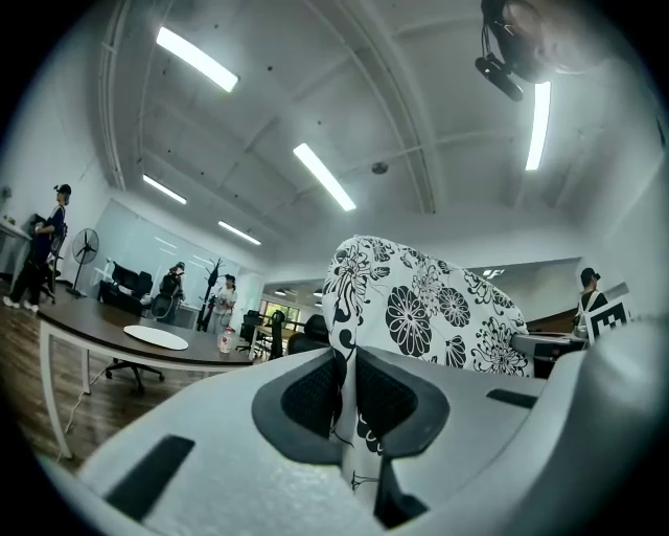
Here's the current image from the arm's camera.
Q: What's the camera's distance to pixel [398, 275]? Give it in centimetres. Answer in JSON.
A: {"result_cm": 17.1}
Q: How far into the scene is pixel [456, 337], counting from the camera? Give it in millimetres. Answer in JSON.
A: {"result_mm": 168}
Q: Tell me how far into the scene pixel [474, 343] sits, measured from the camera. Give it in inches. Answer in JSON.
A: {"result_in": 6.5}
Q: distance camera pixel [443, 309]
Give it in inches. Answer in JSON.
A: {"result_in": 7.3}
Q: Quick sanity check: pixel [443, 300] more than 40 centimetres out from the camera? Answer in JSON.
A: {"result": false}
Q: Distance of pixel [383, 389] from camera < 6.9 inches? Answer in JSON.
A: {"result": true}
